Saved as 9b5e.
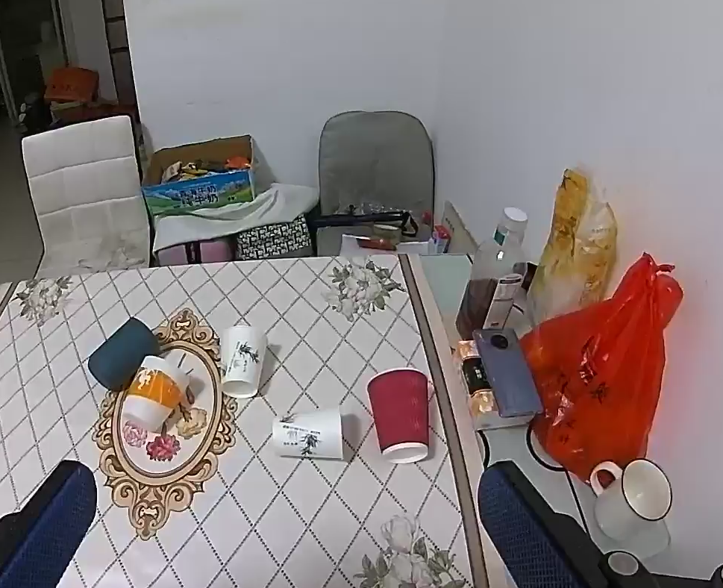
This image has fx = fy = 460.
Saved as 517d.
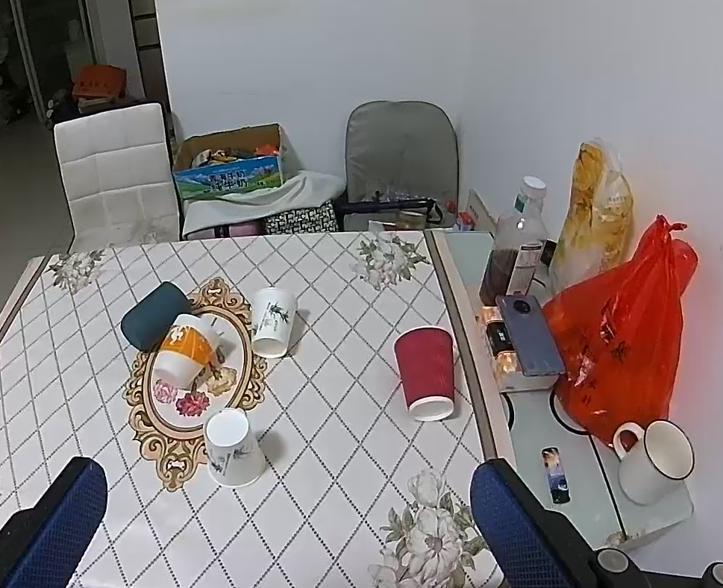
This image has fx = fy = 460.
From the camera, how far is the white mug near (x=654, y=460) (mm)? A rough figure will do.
It's about 509 millimeters away.
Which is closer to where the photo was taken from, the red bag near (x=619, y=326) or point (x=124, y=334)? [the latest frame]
The red bag near (x=619, y=326) is closer.
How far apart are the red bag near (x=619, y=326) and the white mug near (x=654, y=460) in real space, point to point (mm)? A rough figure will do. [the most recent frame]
Around 192 millimeters.
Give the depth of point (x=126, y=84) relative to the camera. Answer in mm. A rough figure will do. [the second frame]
3577 millimeters.
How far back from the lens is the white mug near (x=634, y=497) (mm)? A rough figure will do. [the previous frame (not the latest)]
Roughly 507 millimeters.
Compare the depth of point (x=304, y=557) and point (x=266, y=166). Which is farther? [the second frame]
Point (x=266, y=166), it's more distant.
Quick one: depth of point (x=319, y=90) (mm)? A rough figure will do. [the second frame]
Maybe 1432 millimeters.
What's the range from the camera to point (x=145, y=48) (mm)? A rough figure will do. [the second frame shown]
Looks like 3434 millimeters.
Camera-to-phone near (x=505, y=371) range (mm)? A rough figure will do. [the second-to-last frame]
The phone near (x=505, y=371) sits about 646 millimeters away.
